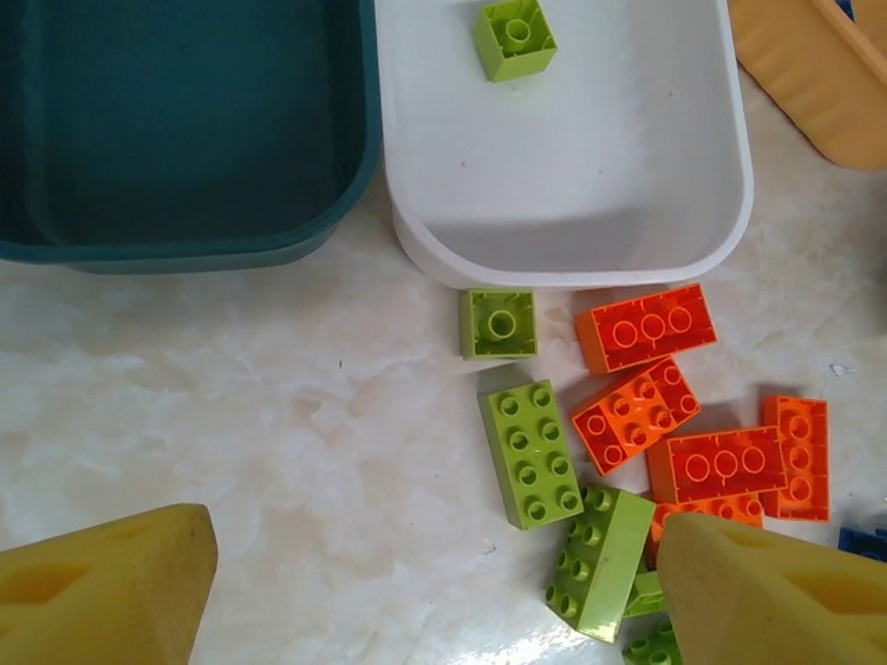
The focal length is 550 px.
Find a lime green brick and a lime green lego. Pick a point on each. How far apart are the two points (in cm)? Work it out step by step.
Lime green brick: at (589, 589), depth ≈ 23.3 cm
Lime green lego: at (521, 419), depth ≈ 25.1 cm
Gap in the image plane ≈ 7.6 cm
Depth gap = 25.1 − 23.3 = 1.8 cm
Total distance = √(gap in the image plane² + depth gap²) = √(7.6² + 1.8²) = 7.8 cm
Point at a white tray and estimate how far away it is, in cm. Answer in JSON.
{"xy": [599, 169], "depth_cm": 29.6}
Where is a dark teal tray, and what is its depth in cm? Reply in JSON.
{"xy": [196, 135], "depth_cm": 25.7}
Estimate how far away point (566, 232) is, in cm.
28.7
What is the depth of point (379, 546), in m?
0.25
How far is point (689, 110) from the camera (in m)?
0.27
